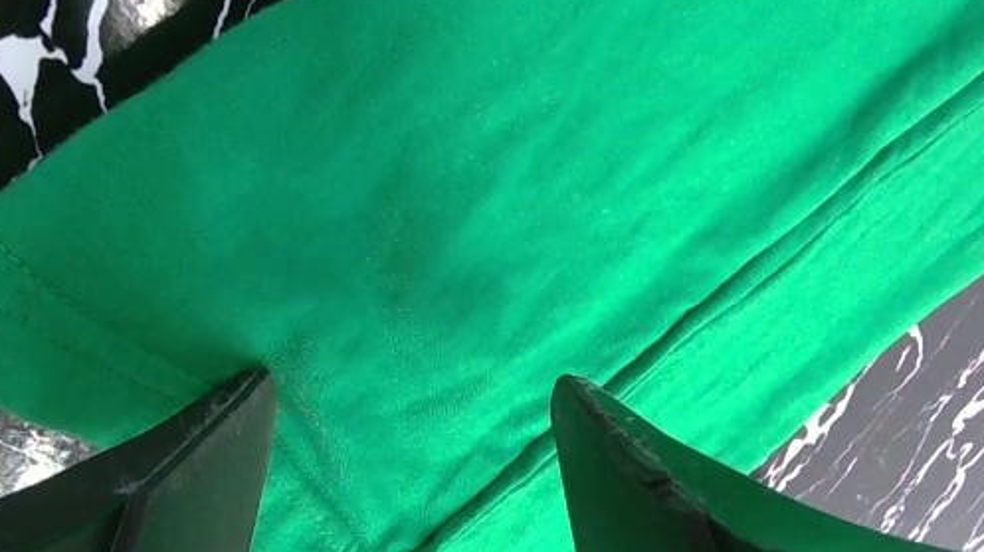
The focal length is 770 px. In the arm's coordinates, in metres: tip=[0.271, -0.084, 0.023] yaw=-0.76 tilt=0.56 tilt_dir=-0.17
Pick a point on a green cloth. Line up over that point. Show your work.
Green cloth: pixel (676, 111)
Spot straight below the gripper: (378, 360)
Offset right in the image ≈ 0.068 m
Offset up in the image ≈ 0.043 m
Image right, in the arm's axes = (cos(yaw), sin(yaw)) = (cos(-0.76), sin(-0.76)) = (0.725, -0.689)
Image up, in the arm's axes = (-sin(yaw), cos(yaw)) = (0.689, 0.725)
Move = offset right * image right + offset up * image up = 0.068 * (0.725, -0.689) + 0.043 * (0.689, 0.725) = (0.079, -0.016) m
Target = tip + move = (0.271, -0.084) + (0.079, -0.016) = (0.350, -0.100) m
Distance to move = sqrt(0.079^2 + (-0.016)^2) = 0.081 m
Lined up before the move (within 0.02 m)? 0.081 >= 0.02, so no
